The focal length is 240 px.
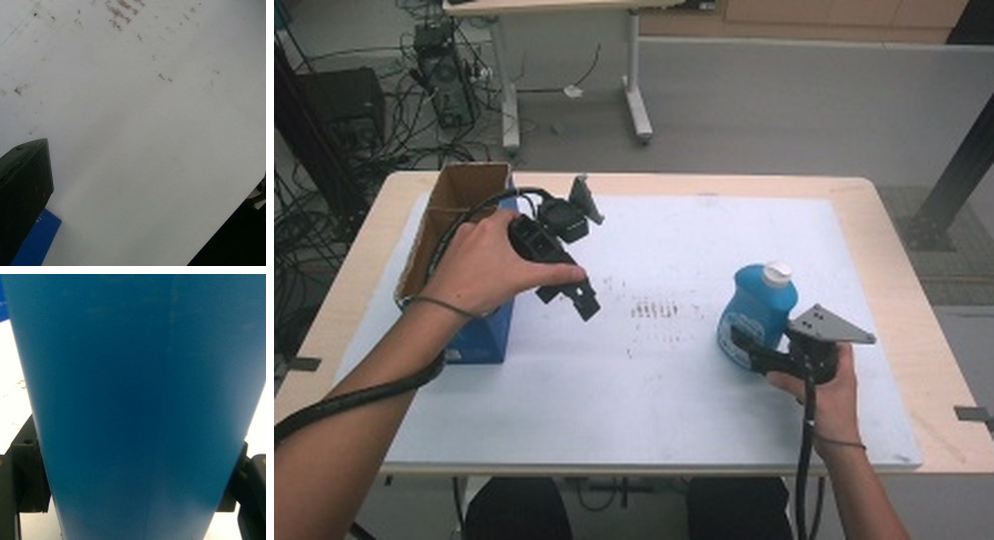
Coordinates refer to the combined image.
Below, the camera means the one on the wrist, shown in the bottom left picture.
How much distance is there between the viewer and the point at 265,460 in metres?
0.08

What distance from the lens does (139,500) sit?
0.06m

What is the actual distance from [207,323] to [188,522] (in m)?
0.06

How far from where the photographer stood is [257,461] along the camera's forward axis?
0.263ft

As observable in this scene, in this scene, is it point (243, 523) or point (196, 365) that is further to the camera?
point (243, 523)

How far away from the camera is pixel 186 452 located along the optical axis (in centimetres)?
5.8

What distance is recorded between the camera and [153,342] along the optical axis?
4.2 cm

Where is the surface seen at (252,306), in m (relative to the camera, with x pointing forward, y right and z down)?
(0.043, 0.019, -0.017)

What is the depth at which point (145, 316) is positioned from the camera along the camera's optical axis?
0.04m

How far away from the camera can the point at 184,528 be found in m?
0.07

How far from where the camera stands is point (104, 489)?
0.202ft

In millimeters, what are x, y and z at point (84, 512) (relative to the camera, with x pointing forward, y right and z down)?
(68, -14, 30)

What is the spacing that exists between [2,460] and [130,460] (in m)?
0.04

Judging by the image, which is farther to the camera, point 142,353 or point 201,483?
point 201,483

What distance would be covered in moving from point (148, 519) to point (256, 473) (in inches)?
1.36

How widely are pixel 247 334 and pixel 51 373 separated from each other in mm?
37
